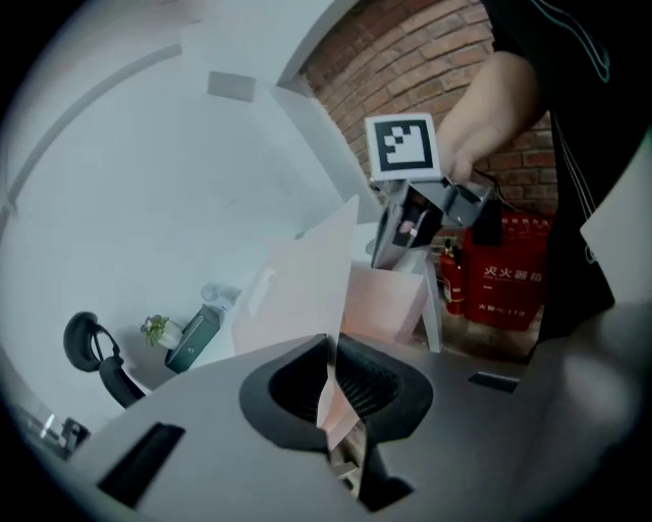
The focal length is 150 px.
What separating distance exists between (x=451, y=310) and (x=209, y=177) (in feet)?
4.333

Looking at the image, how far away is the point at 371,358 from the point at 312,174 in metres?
0.732

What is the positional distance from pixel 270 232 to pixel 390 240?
0.579 meters

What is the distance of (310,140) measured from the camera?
21.42 inches

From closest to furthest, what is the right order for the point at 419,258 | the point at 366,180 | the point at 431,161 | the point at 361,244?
the point at 431,161, the point at 419,258, the point at 361,244, the point at 366,180

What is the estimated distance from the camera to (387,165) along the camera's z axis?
12.8 centimetres

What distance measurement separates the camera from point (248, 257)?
1.977ft

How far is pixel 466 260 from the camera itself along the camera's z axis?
0.451m

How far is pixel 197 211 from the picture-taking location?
0.474 meters

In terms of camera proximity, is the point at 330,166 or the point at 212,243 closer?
the point at 212,243

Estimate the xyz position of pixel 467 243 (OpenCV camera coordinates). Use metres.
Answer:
(0.467, -0.054, 0.407)

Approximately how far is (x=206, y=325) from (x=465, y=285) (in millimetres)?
1005

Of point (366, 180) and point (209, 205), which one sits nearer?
point (209, 205)

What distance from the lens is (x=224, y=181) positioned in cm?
51.9

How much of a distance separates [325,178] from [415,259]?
0.558 metres

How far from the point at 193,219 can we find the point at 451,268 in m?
1.045

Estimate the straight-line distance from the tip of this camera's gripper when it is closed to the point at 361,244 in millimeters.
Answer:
256

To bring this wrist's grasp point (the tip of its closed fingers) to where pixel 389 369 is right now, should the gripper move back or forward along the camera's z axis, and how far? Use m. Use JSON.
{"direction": "back", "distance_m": 0.051}

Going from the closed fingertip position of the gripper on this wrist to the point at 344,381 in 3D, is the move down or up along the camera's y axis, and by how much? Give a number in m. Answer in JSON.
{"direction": "down", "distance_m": 0.031}

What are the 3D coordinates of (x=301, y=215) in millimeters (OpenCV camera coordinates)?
(-126, -213, 725)

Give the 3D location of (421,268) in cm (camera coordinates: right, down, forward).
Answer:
(15.1, 1.5, 22.4)

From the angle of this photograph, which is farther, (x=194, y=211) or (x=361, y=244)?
(x=194, y=211)

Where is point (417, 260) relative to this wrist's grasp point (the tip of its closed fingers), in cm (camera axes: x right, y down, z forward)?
(13.3, -5.2, 11.0)

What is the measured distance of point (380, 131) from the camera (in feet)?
0.386

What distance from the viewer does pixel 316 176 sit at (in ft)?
2.119

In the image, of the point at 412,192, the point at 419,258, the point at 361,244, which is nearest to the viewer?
the point at 412,192

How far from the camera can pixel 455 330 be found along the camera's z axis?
2.098 feet
